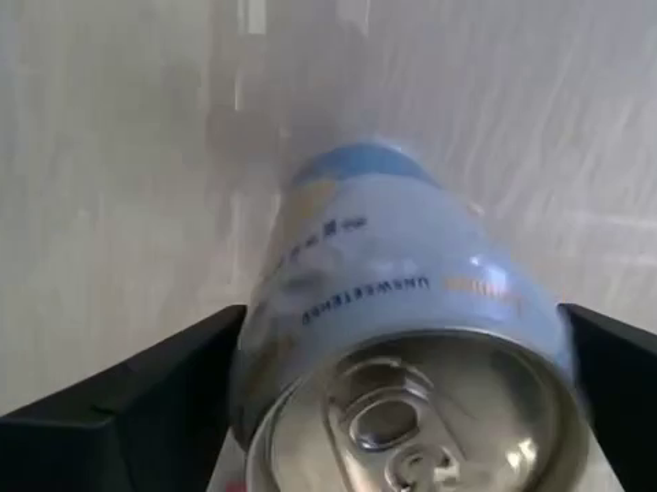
How much distance separates the camera from the spot at pixel <508, 435>? Answer in millimetres. Number only.
Answer:
88
What's the depth of the spot at pixel <370, 368> in this frame? Answer in millimetres. Number only.
Answer:
81
Given the spot at pixel <173, 108> and the spot at pixel <310, 402>, return the one closer to the camera.
Answer:
spot at pixel <310, 402>
